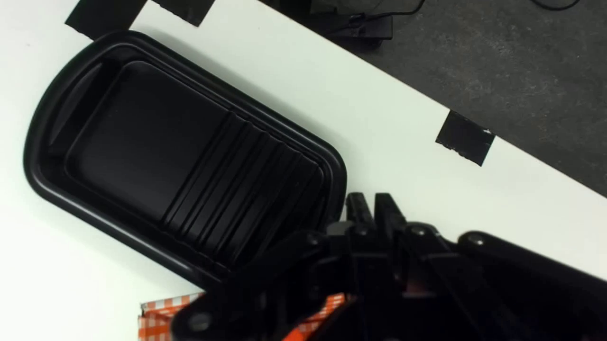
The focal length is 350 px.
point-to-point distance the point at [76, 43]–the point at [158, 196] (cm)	15.5
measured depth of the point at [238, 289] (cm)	9.6
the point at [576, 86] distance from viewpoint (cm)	118.5
